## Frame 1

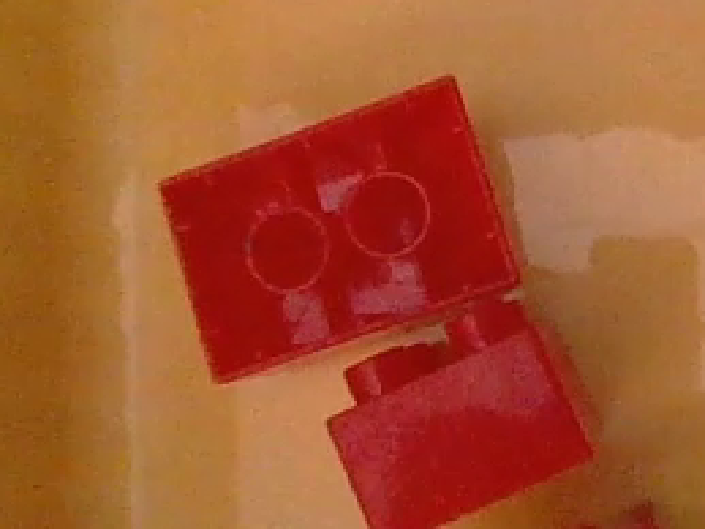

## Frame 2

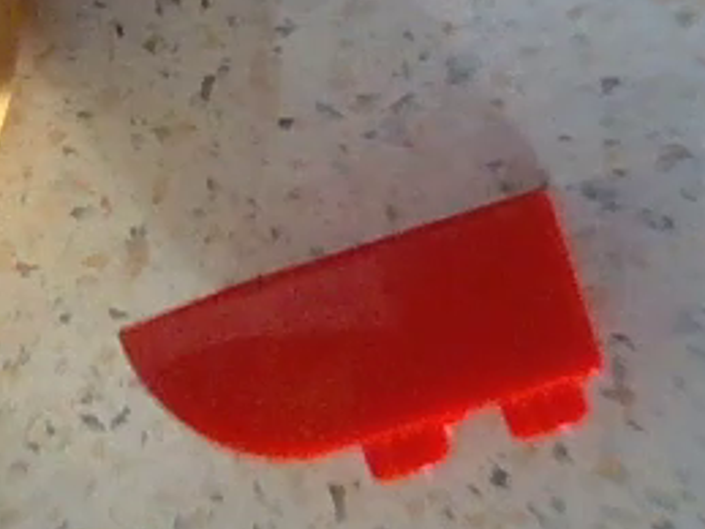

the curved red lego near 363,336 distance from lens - 4.3 inches
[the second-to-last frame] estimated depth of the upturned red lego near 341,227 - 6.1 inches
